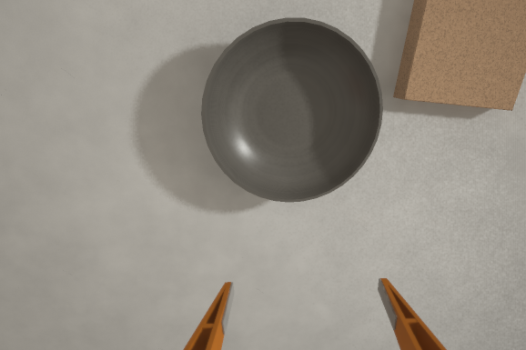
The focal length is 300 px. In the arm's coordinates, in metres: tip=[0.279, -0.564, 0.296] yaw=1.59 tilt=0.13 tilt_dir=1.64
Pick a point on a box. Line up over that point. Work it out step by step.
Box: at (469, 44)
Where the gripper would land: (268, 143)
Gap right in the image ≈ 0.202 m
Gap up in the image ≈ 0.096 m
Image right, in the arm's axes = (cos(yaw), sin(yaw)) = (cos(1.59), sin(1.59)) = (-0.019, 1.000)
Image up, in the arm's axes = (-sin(yaw), cos(yaw)) = (-1.000, -0.019)
Move = gap right × image right + gap up × image up = 0.202 × (-0.019, 1.000) + 0.096 × (-1.000, -0.019) = (-0.100, 0.200) m
Target = tip + move = (0.279, -0.564) + (-0.100, 0.200) = (0.179, -0.364) m
Length of the move = √((-0.100)² + 0.200²) = 0.224 m
Lined up before moving (within 0.02 m)? 0.224 ≥ 0.02, so no
